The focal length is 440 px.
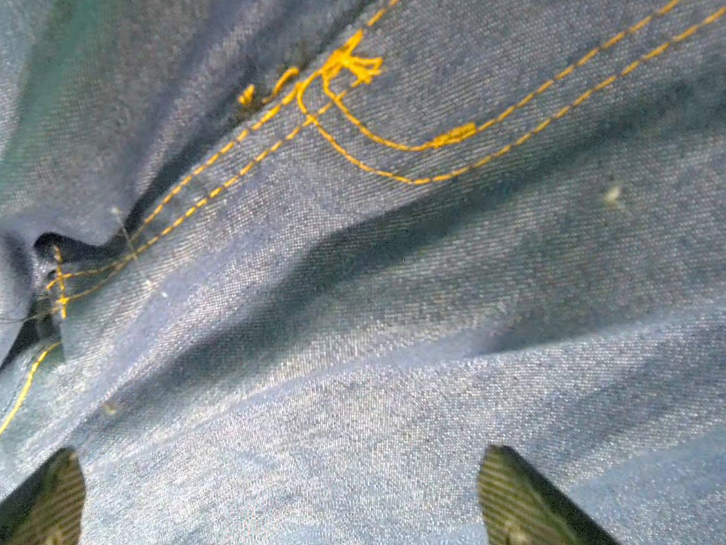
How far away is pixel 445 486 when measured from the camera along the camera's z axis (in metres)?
0.17

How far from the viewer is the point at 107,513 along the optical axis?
8.47 inches

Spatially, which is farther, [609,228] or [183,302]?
[183,302]

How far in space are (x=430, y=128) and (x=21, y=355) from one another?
0.14m

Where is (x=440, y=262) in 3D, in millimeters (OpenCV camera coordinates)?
(17, -3, 109)

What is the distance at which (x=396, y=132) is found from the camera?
10.6 cm

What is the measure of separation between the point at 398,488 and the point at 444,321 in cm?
8.9

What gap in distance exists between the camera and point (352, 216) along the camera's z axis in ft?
0.39

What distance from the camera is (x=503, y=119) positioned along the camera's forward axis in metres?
0.10

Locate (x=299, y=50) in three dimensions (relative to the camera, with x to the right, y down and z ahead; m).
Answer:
(-0.015, -0.049, 0.097)

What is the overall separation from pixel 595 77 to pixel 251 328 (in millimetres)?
102

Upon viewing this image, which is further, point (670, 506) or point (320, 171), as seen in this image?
point (670, 506)

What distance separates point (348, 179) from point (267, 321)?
45mm

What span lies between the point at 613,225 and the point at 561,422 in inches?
2.68

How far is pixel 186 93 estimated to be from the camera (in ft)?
0.34

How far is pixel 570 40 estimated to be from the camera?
96 mm

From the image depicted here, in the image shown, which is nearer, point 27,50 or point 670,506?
point 27,50

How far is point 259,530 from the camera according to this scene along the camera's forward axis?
203mm

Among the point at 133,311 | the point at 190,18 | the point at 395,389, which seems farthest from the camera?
the point at 395,389

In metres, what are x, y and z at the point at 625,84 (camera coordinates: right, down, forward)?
(0.053, -0.037, 0.100)

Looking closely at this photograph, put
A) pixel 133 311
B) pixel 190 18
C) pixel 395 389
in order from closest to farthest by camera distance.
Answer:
pixel 190 18
pixel 133 311
pixel 395 389

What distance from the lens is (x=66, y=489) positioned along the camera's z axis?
8.5 centimetres

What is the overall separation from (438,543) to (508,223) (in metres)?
0.14
